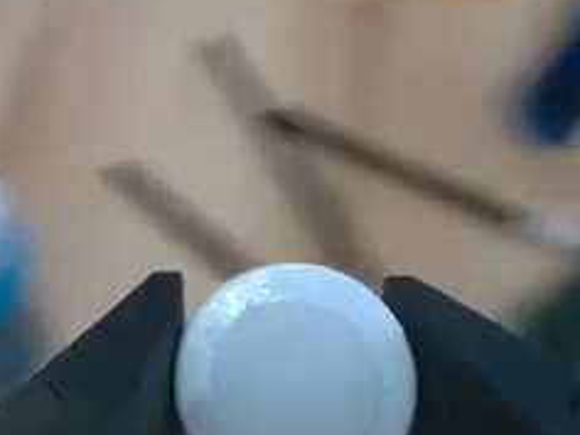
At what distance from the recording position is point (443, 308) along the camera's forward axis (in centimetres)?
9.5

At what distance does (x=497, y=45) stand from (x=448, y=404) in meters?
0.287

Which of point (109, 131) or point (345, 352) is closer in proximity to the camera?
point (345, 352)

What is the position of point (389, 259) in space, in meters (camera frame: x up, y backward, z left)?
(-0.015, -0.291, -0.035)

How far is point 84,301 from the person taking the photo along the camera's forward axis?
26.4 centimetres

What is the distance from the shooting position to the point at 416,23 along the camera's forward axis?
345 millimetres

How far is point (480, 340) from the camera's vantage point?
0.284ft

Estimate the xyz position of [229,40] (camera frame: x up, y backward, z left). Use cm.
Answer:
(7.2, -32.5, 2.5)

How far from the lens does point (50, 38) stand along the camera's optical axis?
0.310m

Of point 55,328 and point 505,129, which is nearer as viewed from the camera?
point 55,328

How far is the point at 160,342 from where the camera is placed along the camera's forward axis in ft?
0.273

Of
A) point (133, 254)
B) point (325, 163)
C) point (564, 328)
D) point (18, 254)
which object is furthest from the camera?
point (325, 163)

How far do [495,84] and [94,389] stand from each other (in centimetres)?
29.3

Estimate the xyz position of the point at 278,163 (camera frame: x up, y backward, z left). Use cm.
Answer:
(2.0, -30.1, 0.5)

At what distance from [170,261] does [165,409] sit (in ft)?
0.638

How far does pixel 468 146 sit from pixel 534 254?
0.049 meters

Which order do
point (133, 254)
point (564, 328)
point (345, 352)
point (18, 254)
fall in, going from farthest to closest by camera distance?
1. point (133, 254)
2. point (564, 328)
3. point (18, 254)
4. point (345, 352)

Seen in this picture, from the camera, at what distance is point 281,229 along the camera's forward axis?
28.9 cm

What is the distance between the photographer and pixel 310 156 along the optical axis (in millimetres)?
305

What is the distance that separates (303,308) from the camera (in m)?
0.088

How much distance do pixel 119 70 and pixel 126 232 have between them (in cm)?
7.1
